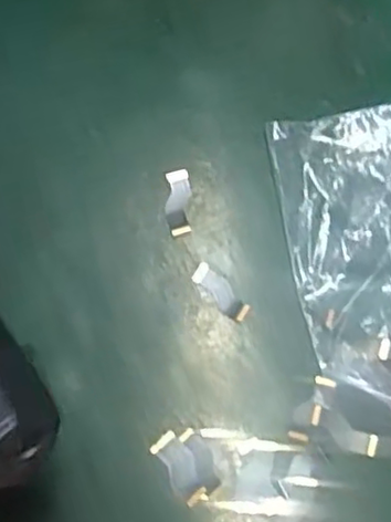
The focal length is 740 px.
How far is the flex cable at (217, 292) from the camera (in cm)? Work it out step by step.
Opposite edges: (196, 266), (244, 319)
Actual span ≈ 2.8 cm
Span in pixels = sqrt((244 - 196)^2 + (319 - 266)^2) = 72 px
Distance = focal length * actual span / span in pixels = 740 * 2.8 / 72 = 28.8 cm
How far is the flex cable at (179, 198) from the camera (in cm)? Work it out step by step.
Opposite edges: (178, 170), (177, 236)
Actual span ≈ 2.7 cm
Span in pixels = sqrt((178 - 177)^2 + (236 - 170)^2) = 66 px
Distance = focal length * actual span / span in pixels = 740 * 2.7 / 66 = 30.3 cm
